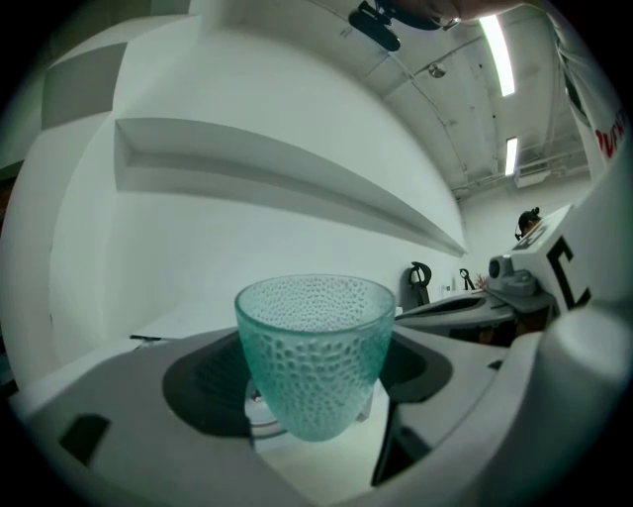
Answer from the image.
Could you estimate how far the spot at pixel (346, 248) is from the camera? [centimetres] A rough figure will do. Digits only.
67

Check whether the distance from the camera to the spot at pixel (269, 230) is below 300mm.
nope

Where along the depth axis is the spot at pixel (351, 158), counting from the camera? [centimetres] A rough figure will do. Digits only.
54

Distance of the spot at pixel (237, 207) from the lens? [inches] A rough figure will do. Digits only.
17

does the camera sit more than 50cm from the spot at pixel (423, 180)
yep

